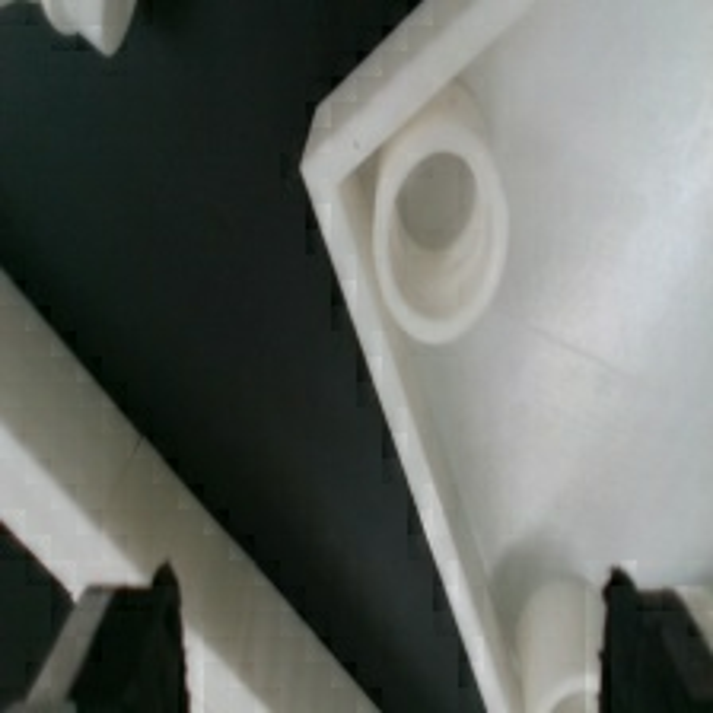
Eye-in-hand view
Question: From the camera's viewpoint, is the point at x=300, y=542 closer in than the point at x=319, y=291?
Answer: no

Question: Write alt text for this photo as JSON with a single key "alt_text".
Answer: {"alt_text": "Close view from a gripper of a white panel with a raised rim and hollow white tubes at its corners, beside a dark surface"}

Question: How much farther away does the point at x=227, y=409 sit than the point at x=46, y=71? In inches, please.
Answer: approximately 1.2 inches

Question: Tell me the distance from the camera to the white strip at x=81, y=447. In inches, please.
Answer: approximately 6.7 inches

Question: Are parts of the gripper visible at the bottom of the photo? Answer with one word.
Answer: Yes

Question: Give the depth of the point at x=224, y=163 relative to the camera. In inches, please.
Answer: approximately 6.1 inches

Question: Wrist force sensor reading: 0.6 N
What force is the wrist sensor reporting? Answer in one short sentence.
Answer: The wrist sensor is reporting 0.6 N.

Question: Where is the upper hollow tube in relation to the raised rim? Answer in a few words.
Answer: Inside the rim's corner

